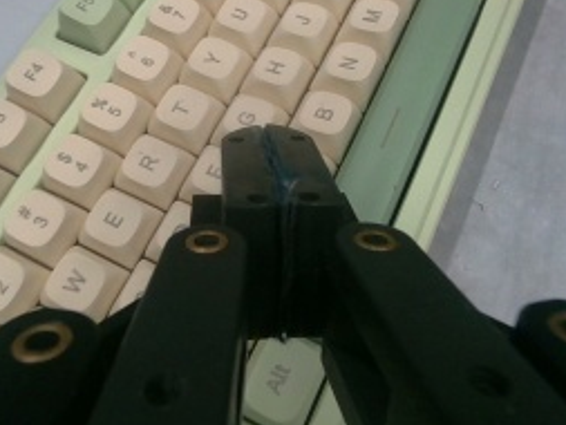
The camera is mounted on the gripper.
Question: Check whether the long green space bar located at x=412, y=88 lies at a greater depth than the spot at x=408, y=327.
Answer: yes

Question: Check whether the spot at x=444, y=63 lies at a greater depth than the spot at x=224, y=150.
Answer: yes

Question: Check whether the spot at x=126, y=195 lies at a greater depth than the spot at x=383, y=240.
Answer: yes

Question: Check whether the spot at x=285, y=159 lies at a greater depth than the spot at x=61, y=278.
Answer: no

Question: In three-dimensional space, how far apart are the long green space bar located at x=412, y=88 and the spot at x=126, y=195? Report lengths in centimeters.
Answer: ~9 cm

